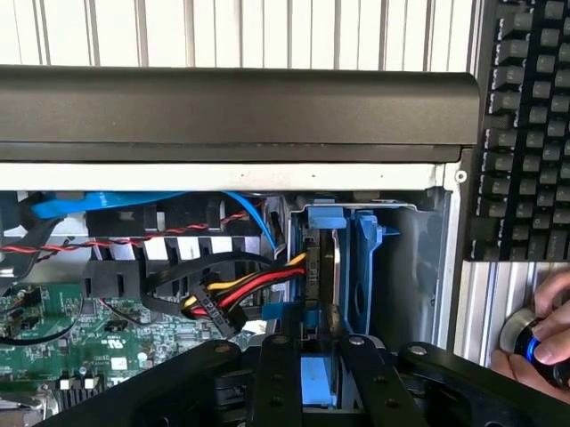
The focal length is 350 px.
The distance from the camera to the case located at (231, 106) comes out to 134mm.
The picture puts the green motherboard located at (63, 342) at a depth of 306mm.
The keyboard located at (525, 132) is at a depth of 280mm.
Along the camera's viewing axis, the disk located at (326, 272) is 170mm out.
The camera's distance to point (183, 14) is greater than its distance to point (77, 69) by 155mm.
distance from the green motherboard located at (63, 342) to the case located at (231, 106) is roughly 290mm
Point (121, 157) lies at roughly 136mm from the camera.
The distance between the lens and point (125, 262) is 221mm.
